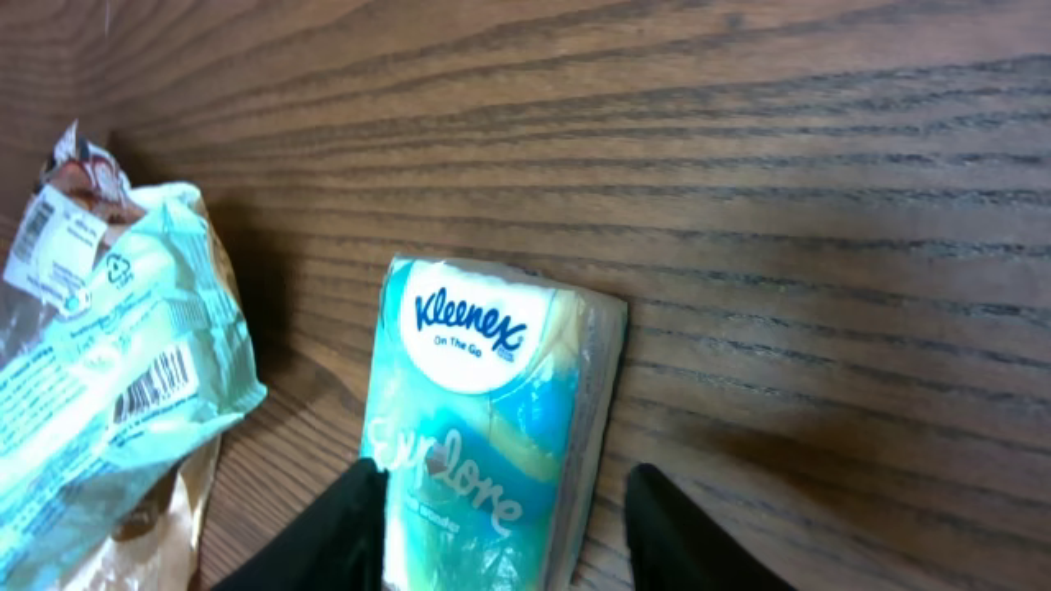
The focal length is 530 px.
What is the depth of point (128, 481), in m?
0.167
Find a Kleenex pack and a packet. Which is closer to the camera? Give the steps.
Kleenex pack: at (498, 339), depth ≈ 10.5 cm
Packet: at (128, 383), depth ≈ 15.3 cm
Depths: 10.5 < 15.3
Closer: Kleenex pack
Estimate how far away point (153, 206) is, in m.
0.177
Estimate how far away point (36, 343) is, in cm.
16.5
